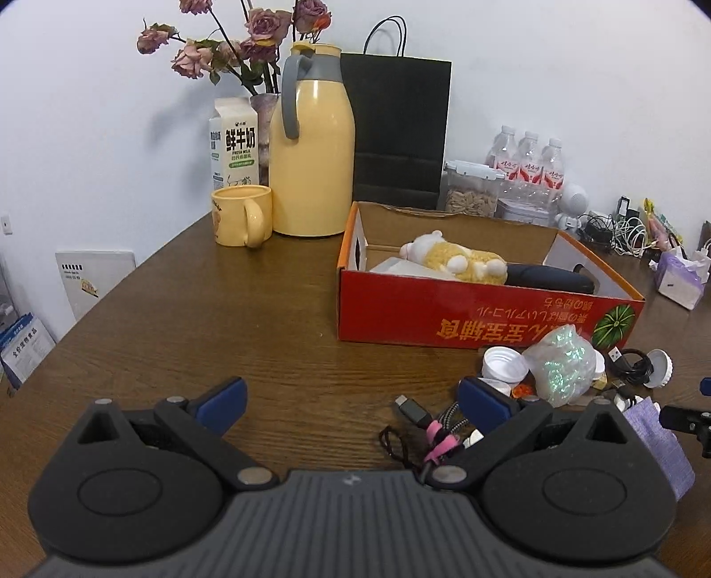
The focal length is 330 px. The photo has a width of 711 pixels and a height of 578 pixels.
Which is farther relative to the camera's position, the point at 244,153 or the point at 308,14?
the point at 244,153

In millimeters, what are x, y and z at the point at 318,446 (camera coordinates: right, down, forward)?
(-23, 97, 201)

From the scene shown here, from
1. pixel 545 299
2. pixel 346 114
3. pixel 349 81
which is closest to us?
pixel 545 299

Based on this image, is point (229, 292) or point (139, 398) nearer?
point (139, 398)

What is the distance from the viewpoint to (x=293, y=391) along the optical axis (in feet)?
0.792

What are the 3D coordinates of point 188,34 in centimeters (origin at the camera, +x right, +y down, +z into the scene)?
(-39.6, -62.9, 53.3)

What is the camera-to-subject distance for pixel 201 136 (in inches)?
26.36

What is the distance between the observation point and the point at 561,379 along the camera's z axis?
20.6 centimetres

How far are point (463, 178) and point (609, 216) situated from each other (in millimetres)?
442

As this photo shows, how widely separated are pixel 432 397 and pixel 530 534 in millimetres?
209

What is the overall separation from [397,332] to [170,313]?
0.236 m

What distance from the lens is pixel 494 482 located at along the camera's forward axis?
0.179 ft

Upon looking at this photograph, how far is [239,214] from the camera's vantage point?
0.446 m

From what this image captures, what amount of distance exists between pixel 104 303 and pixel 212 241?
0.212 metres

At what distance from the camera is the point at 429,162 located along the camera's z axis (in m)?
0.581

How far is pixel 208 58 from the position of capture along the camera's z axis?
1.356 feet

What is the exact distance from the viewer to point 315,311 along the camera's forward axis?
0.339 m

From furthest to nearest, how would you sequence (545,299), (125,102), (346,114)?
(125,102), (346,114), (545,299)

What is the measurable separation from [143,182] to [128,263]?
26.6cm

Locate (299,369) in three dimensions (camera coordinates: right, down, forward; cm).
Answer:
(-4.4, 5.9, 26.3)

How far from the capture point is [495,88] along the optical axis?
0.586 metres

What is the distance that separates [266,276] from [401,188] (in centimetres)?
34.3
